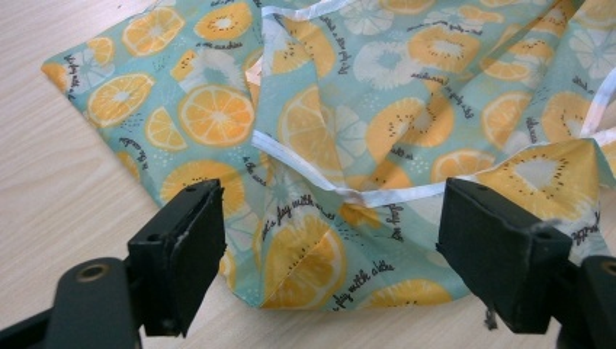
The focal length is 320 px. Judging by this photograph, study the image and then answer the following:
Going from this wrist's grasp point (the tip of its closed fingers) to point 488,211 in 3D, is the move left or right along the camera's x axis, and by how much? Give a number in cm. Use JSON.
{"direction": "right", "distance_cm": 3.5}

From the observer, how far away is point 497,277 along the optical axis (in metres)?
0.07

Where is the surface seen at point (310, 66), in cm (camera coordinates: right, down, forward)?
(0.1, -5.8, 16.8)

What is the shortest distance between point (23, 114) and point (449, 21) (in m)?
0.31

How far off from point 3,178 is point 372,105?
232 mm

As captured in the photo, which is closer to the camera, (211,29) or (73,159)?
(73,159)

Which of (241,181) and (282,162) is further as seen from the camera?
(241,181)

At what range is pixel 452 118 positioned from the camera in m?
0.20

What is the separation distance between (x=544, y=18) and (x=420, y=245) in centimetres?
21.8

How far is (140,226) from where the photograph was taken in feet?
0.58

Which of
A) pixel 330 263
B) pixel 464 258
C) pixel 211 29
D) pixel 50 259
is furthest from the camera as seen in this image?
pixel 211 29

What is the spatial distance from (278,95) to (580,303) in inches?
5.25

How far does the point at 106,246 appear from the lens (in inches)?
6.77

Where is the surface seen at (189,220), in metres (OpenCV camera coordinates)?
(-0.029, 0.011, 0.076)

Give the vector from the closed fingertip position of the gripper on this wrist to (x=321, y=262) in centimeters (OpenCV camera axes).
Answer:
(-0.4, 3.0, 2.3)

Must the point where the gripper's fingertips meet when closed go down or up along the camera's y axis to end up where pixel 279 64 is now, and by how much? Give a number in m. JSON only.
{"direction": "up", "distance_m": 0.065}

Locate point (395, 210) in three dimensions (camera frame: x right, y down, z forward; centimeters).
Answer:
(4.4, 1.8, 15.8)

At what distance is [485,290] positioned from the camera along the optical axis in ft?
0.26

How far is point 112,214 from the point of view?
0.18 metres

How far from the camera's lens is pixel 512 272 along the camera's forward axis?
0.07 m

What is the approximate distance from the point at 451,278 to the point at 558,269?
0.09m

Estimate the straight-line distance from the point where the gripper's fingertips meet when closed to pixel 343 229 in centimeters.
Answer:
3.9

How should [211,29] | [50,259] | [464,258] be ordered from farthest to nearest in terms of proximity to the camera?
[211,29]
[50,259]
[464,258]

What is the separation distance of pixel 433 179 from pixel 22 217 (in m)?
0.24

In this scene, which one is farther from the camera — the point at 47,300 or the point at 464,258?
the point at 47,300

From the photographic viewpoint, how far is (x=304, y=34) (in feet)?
0.70

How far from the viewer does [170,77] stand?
218mm
